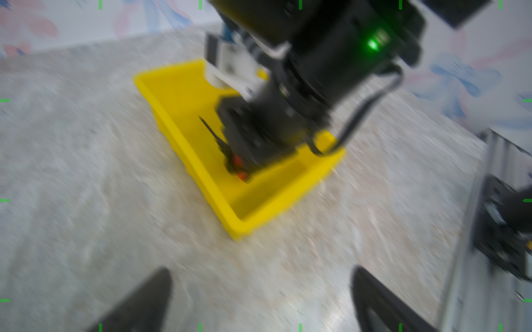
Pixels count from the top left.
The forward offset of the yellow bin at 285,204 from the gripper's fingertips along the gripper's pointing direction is 4 inches.
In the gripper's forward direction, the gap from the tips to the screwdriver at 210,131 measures 9 inches.
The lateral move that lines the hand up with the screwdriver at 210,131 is 3 inches to the left.
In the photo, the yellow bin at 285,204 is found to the right of the gripper.
